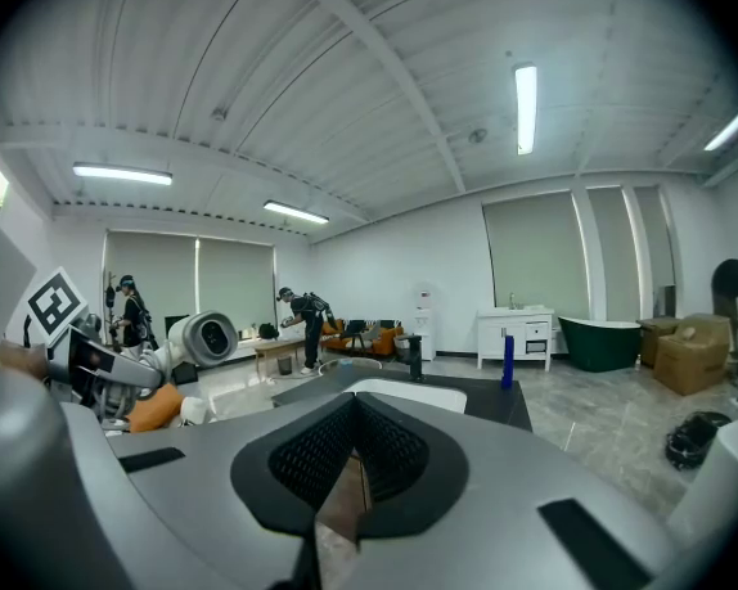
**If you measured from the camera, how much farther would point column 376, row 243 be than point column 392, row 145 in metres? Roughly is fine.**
~1.9 m.

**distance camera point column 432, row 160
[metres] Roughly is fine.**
~2.2 m.

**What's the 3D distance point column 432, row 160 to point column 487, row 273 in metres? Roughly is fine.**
~1.8 m.

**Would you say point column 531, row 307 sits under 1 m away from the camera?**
No.

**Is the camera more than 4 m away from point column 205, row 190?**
No.

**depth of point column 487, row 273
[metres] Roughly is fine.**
~2.8 m.

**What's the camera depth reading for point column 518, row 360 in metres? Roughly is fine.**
~2.4 m.

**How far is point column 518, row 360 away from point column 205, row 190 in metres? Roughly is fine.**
~5.2 m.

